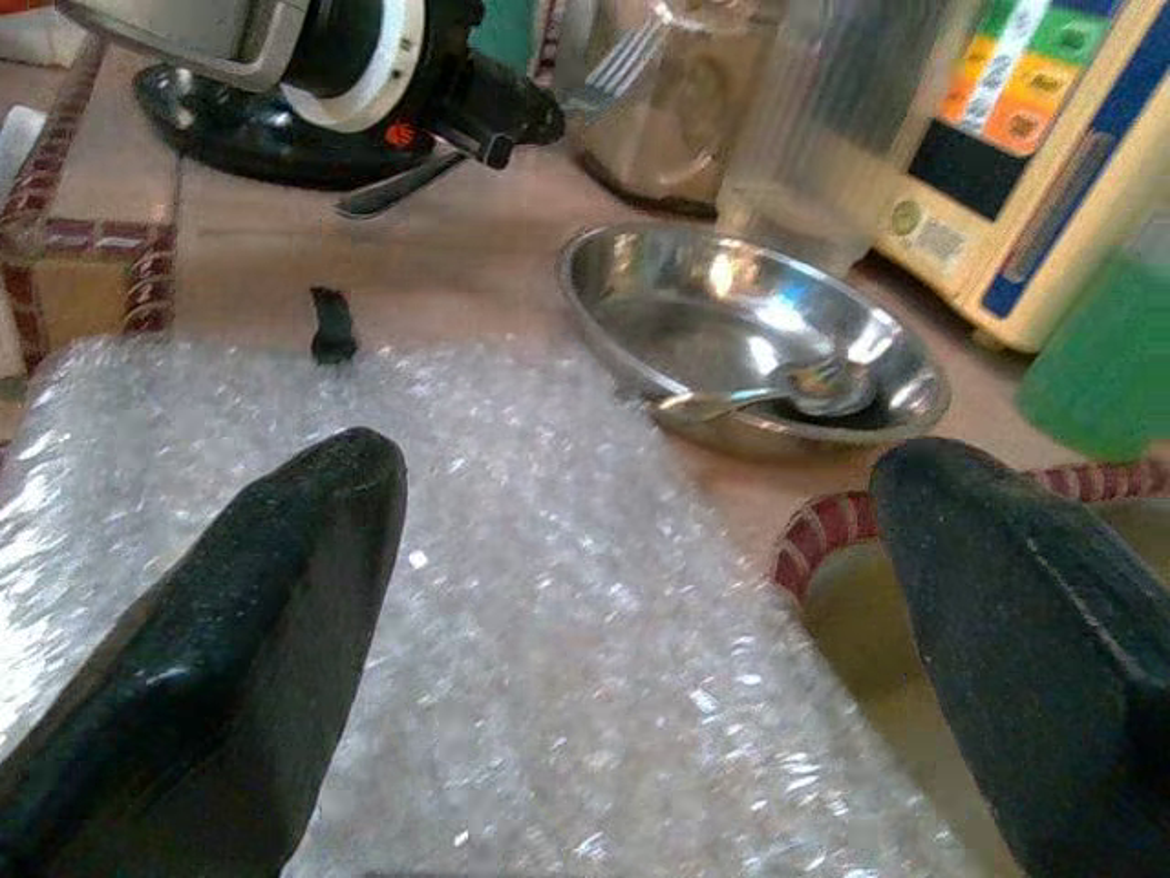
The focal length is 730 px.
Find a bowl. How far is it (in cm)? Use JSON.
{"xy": [752, 339], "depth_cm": 34.4}
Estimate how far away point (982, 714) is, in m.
0.076
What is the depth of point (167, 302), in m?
0.258
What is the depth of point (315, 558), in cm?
6.8
